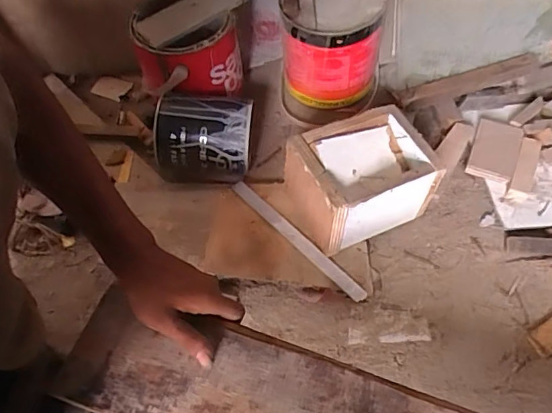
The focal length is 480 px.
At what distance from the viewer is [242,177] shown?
693 millimetres

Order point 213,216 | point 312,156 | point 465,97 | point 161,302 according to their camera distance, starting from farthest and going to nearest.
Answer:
point 465,97 → point 213,216 → point 312,156 → point 161,302

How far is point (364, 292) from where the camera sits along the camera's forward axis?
0.595 meters

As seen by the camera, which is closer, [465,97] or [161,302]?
[161,302]

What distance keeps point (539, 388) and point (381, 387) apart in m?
0.223

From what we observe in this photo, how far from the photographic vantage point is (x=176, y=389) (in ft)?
1.452

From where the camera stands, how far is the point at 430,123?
0.760m

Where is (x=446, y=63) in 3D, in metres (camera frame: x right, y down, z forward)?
(0.261, -0.219, 0.739)

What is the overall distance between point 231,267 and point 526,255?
1.253 feet

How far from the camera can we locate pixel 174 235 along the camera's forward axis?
64.6 centimetres

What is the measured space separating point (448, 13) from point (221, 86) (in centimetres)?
36.0

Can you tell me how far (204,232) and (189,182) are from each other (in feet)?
0.295

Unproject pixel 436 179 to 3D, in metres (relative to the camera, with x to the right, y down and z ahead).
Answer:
(0.198, -0.034, 0.596)

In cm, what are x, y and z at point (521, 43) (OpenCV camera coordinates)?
(37.0, -24.6, 72.9)

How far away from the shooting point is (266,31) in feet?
2.770

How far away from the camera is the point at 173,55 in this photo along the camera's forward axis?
0.643m

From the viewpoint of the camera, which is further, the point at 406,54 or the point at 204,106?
the point at 406,54

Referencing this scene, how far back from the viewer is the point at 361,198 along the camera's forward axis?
1.812 feet

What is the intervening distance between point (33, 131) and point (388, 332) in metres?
0.441

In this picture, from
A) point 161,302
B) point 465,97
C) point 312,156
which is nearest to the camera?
point 161,302

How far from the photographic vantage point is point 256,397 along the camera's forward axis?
1.448ft

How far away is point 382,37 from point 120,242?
1.719 ft

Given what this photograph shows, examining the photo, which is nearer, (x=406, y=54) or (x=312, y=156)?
(x=312, y=156)
